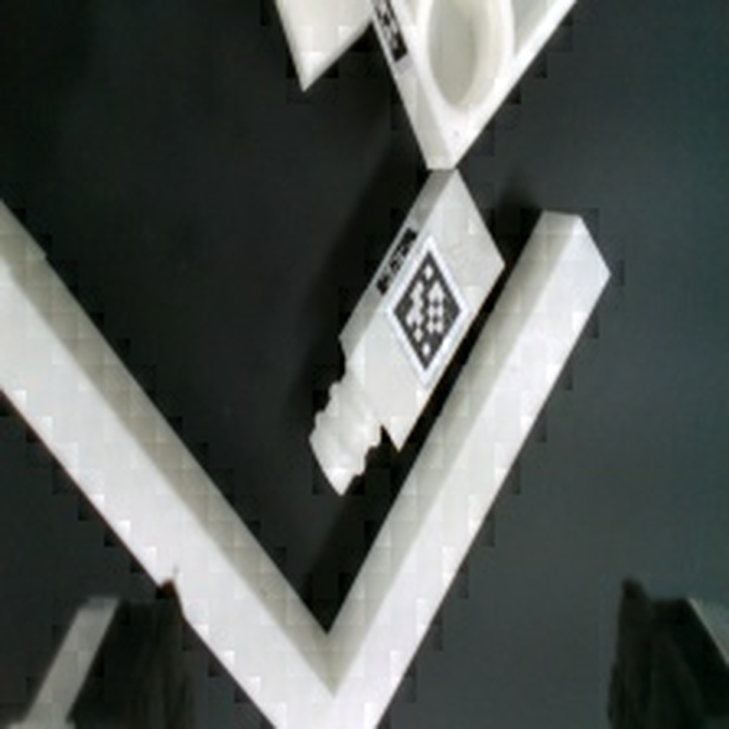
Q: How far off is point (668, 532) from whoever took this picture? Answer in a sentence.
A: The distance from the camera to point (668, 532) is 10.6 inches.
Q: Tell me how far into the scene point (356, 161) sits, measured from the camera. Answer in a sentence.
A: The range from the camera to point (356, 161) is 8.7 inches.
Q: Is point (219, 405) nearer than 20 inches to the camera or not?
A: yes
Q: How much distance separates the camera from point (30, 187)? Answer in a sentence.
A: Relative to the camera, point (30, 187) sits at a depth of 7.9 inches.
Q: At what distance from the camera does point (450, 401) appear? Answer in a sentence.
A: As far as I can tell, point (450, 401) is 9.3 inches from the camera.
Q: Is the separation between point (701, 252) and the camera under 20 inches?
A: yes
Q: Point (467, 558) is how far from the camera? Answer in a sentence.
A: The camera sees point (467, 558) at a depth of 9.9 inches.
